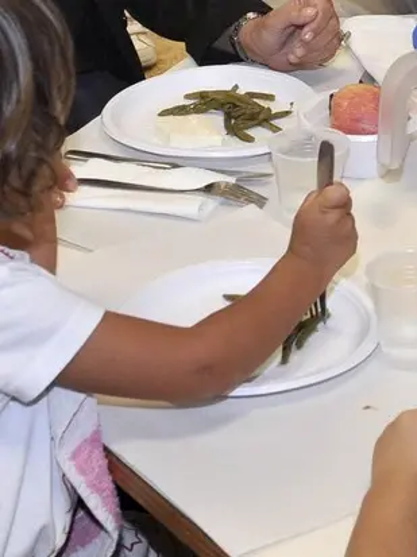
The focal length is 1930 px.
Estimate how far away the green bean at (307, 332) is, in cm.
166.0
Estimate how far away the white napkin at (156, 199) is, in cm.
184.2
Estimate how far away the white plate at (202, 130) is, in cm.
204.2
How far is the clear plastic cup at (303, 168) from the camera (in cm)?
182.5
